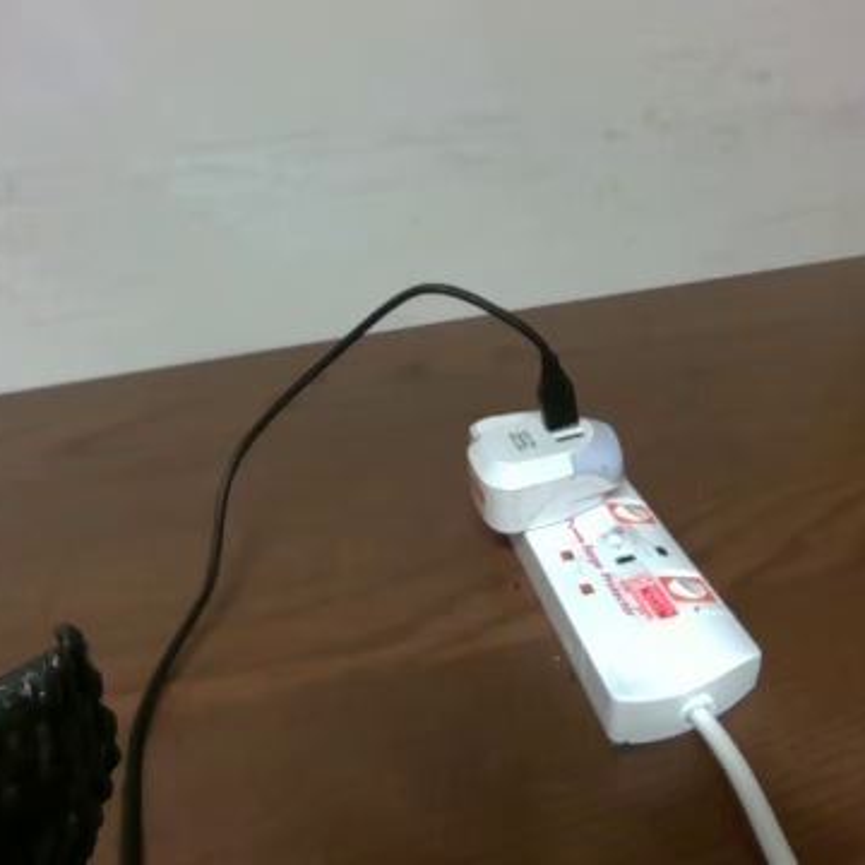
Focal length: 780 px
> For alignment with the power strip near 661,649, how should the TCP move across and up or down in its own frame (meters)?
0.067 meters right, then 0.121 meters down
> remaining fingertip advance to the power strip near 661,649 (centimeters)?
~15.5 centimeters
